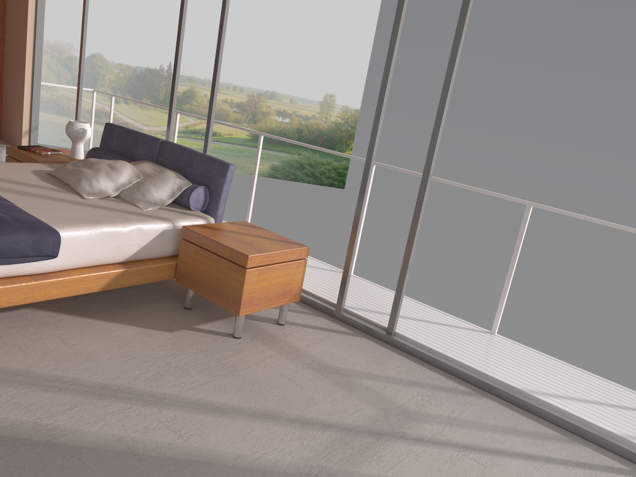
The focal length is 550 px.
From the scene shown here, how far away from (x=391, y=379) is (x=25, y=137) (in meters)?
5.65

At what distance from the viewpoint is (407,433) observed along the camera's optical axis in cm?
274

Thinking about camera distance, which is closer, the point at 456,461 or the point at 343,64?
the point at 456,461

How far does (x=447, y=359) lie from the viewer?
3558mm

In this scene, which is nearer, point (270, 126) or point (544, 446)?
point (544, 446)

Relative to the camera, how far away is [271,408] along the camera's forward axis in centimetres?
274

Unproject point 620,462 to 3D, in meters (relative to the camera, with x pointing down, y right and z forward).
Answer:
(1.16, 1.56, 2.84)

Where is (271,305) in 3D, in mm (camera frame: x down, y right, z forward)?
(425, -294, 3505)

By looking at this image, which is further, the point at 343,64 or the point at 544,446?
the point at 343,64

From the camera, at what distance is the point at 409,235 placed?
3608 millimetres

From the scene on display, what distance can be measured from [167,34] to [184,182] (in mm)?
20340

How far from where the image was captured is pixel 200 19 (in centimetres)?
2218

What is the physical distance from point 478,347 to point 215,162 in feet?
7.52

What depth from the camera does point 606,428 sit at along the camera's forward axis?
3.00 meters

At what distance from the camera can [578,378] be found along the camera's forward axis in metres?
3.58

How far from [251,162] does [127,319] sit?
2119 centimetres

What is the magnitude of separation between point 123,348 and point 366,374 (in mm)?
1390

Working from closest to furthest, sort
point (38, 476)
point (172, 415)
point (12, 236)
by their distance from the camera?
point (38, 476)
point (172, 415)
point (12, 236)

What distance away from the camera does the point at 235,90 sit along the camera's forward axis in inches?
913

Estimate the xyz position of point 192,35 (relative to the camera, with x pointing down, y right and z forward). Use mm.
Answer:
(-8227, -5062, 22277)

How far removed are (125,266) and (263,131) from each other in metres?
21.1

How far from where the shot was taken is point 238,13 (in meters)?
22.4

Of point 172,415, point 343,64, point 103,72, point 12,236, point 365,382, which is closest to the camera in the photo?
point 172,415
